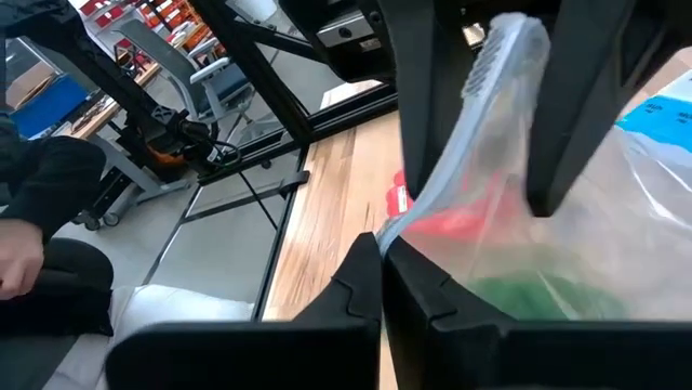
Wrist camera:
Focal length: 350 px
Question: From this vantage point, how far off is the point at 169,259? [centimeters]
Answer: about 234.8 cm

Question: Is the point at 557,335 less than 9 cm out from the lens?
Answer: yes

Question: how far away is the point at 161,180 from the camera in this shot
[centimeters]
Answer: about 331.8 cm

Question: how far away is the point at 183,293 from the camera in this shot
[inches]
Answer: about 27.9 in

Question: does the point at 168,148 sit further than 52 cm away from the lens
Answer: yes

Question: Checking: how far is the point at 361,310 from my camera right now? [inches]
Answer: about 2.4 in

